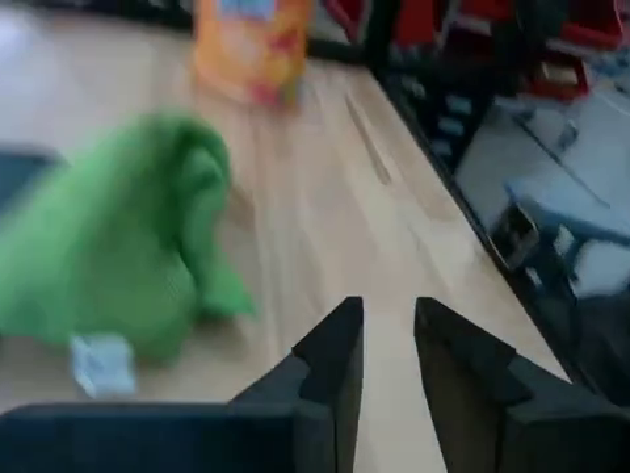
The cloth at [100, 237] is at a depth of 21.8 centimeters.
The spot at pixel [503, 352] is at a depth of 7.2 centimeters.
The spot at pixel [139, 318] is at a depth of 23.3 centimeters.
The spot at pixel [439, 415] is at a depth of 8.2 centimeters.
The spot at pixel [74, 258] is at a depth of 20.5 centimeters.
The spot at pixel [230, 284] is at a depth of 28.0 centimeters.
